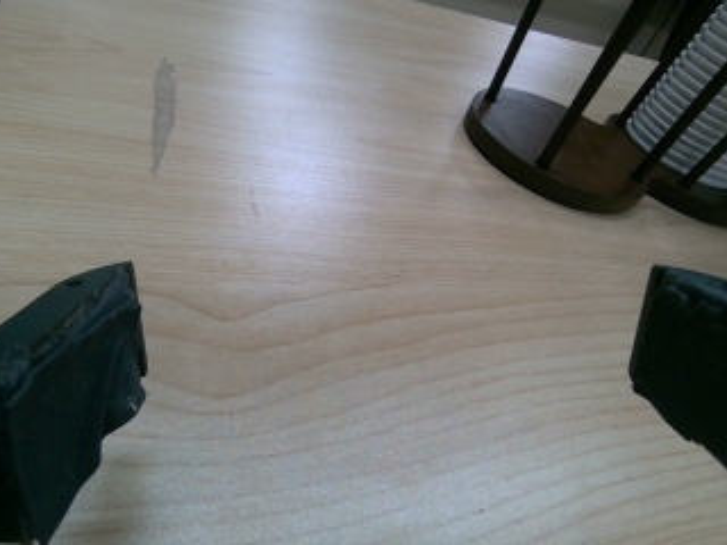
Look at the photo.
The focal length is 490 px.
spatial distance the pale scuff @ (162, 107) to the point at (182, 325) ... 5 inches
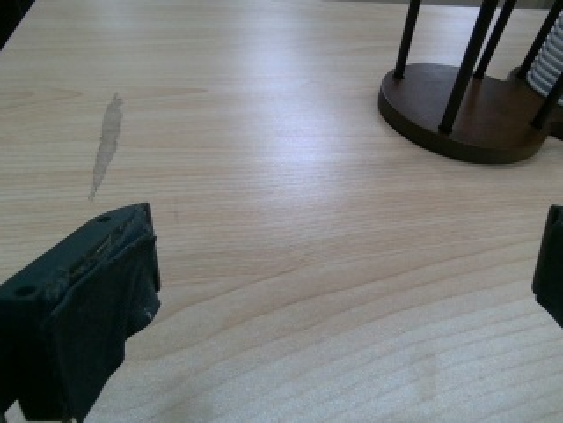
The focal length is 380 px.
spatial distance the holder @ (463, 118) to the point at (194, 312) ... 7 inches
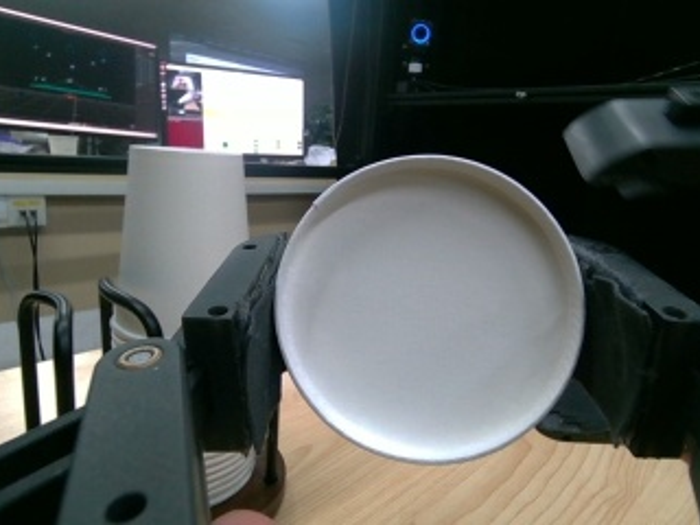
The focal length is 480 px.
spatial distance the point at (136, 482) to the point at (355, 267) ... 2 inches
